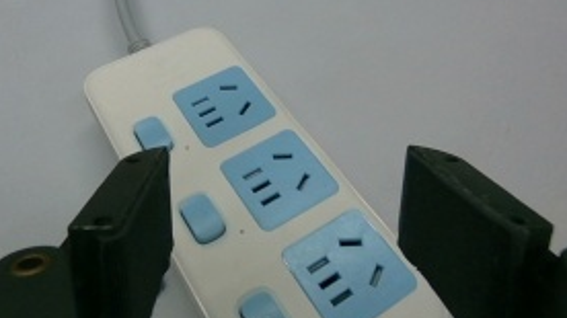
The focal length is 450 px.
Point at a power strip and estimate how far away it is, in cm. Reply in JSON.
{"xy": [321, 308], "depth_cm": 14.3}
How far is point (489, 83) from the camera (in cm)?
24.1
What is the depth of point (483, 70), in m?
0.246
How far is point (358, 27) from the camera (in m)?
0.265
